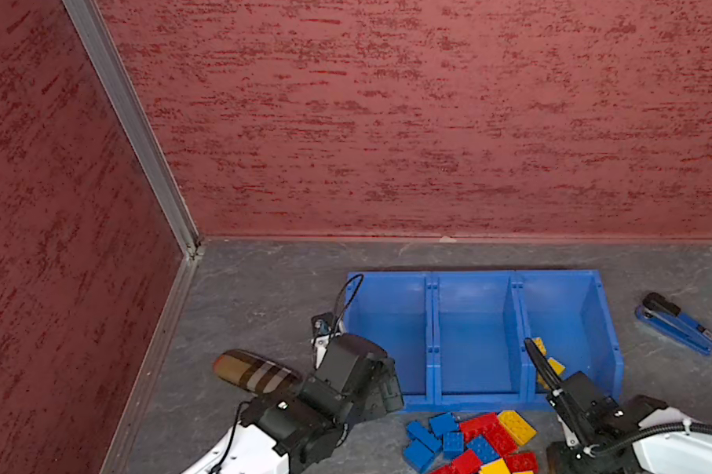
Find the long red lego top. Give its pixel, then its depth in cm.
(491, 427), 94.5 cm
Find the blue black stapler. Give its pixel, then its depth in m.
(663, 316), 1.076 m
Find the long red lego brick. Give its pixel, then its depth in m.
(470, 463), 0.912 m
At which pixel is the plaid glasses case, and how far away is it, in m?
(247, 371), 0.990 m
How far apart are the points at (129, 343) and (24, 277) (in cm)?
29.3
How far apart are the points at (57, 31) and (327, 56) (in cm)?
39.5
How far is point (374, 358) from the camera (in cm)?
62.5
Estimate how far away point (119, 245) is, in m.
1.018
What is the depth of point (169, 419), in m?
0.976
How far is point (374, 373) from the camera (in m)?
0.633
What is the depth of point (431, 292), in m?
1.009
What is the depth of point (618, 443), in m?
0.652
